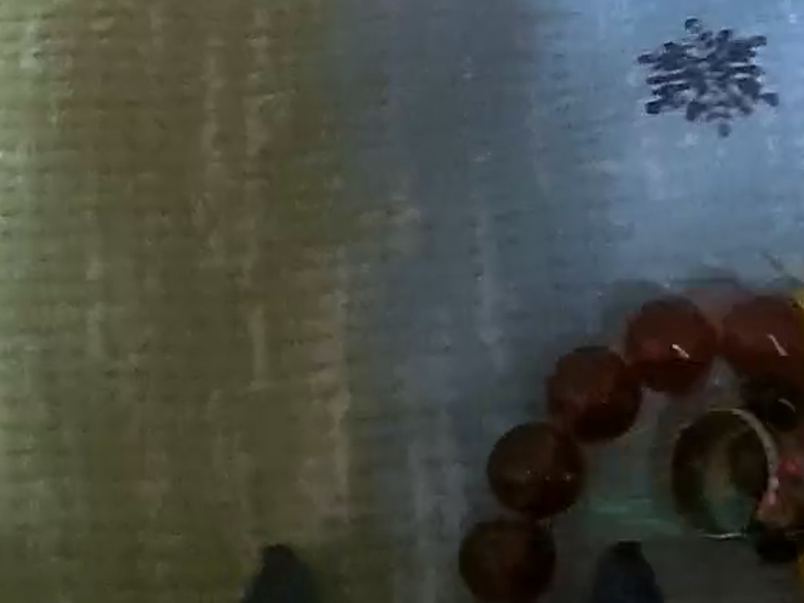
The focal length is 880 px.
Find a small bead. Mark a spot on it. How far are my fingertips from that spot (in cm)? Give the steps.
Where the fingertips would meet: pixel (448, 591), depth ~ 13.1 cm
Small bead: pixel (534, 466), depth ~ 11.7 cm
Forward = object depth - fingertip depth = 11.7 - 13.1 = -1.4 cm
Right of the fingertips ~ 1.2 cm
Down from the fingertips ~ -2.1 cm
Distance = sqrt(forward**2 + right**2 + down**2) = sqrt((-1.4)**2 + 1.2**2 + (-2.1)**2) = 2.8 cm
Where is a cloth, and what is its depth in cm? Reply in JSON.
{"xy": [26, 105], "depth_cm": 13.3}
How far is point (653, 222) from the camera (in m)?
0.13
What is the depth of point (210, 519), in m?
0.12
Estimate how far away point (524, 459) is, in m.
0.12
